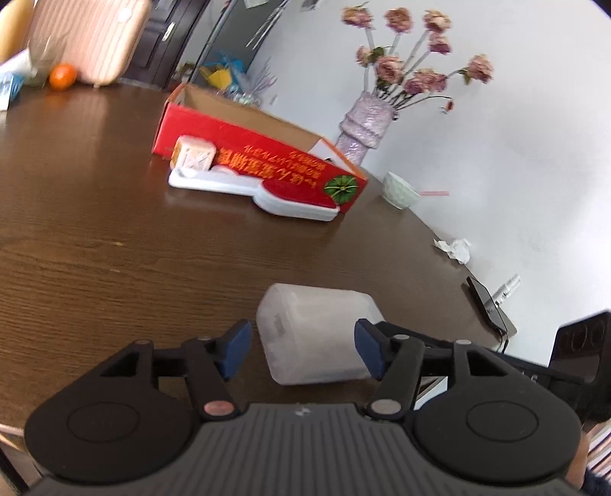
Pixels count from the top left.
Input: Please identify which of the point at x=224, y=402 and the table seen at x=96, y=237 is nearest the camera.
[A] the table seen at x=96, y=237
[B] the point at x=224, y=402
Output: B
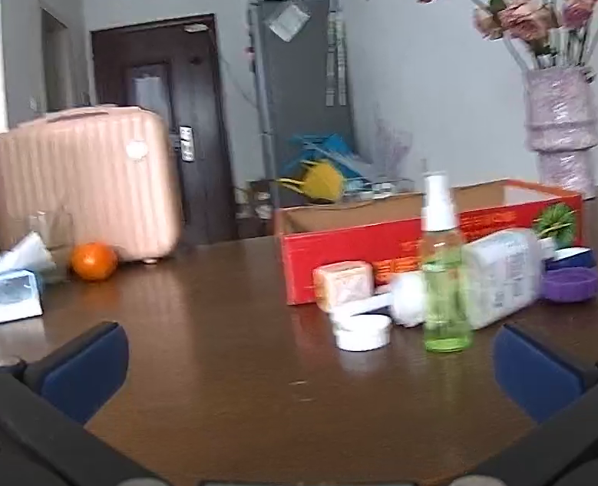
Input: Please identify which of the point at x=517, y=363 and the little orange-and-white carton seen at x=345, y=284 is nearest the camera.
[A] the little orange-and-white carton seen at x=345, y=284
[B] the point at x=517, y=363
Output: B
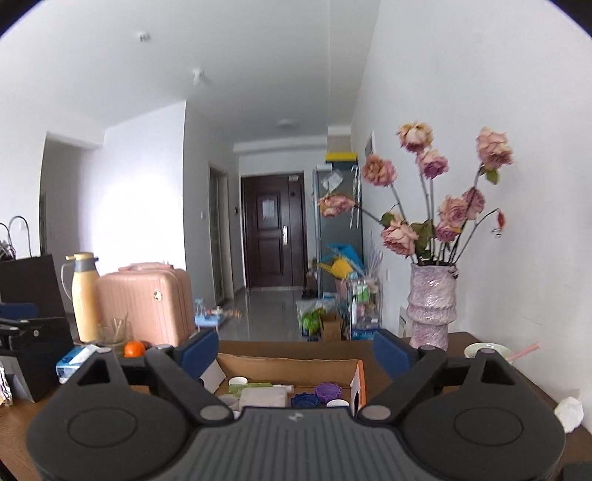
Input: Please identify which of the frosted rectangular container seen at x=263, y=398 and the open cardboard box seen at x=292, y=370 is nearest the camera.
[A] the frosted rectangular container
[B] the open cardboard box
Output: A
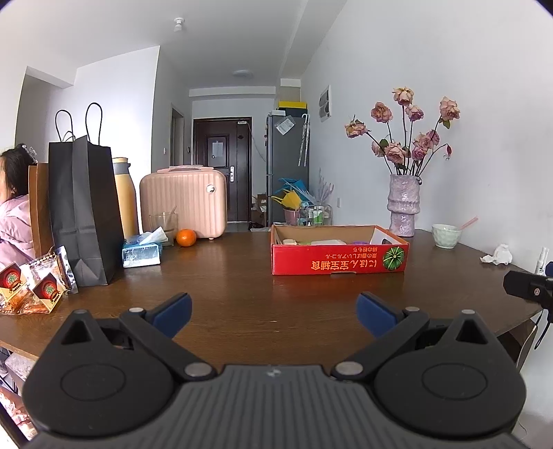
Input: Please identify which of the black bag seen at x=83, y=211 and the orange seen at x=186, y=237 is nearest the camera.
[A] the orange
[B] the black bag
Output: B
